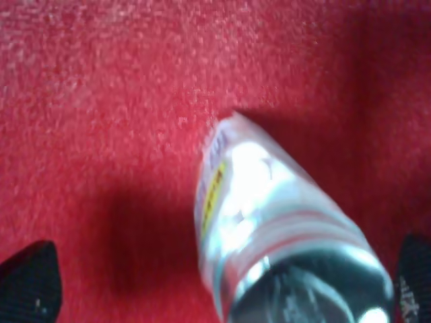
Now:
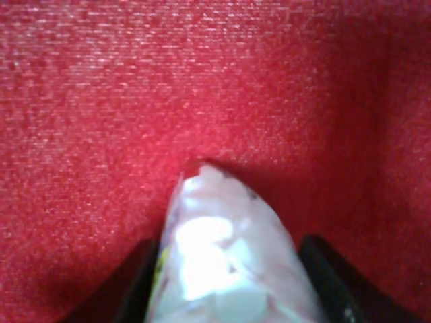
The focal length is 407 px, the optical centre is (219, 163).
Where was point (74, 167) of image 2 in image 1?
[99, 108]
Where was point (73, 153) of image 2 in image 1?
[98, 96]
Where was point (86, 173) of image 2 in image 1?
[109, 114]
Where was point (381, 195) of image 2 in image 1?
[363, 135]
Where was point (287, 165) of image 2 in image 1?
[281, 107]
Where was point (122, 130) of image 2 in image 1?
[139, 76]
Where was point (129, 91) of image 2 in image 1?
[145, 40]
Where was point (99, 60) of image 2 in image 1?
[119, 13]
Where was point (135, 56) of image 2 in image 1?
[149, 10]
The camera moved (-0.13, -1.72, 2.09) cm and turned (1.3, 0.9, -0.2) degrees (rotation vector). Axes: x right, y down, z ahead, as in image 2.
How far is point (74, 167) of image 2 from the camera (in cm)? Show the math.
Match in image 1: (99, 108)
Lens distortion: small
With the camera's turn undone = (99, 108) rotated by (-1.3, -0.9, 0.2) degrees = (93, 117)
Disparity in y = 117 − 167 = -50 px
Pixels from centre = 117 − 163 = -46 px
Depth = (focal length × move down − pixels from centre × move ahead) / disparity = (407 × (-1.72) − (-46) × 2.09) / (-50) = (-700.04 − (-96.14)) / (-50) = -603.9 / (-50) = 12.1 cm
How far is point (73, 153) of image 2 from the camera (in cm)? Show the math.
Match in image 1: (98, 96)
Lens distortion: small
With the camera's turn undone = (98, 96) rotated by (-1.3, -0.9, 0.2) degrees = (92, 105)
Disparity in y = 105 − 153 = -48 px
Pixels from centre = 105 − 163 = -58 px
Depth = (focal length × move down − pixels from centre × move ahead) / disparity = (407 × (-1.72) − (-58) × 2.09) / (-48) = (-700.04 − (-121.22)) / (-48) = -578.82 / (-48) = 12.1 cm
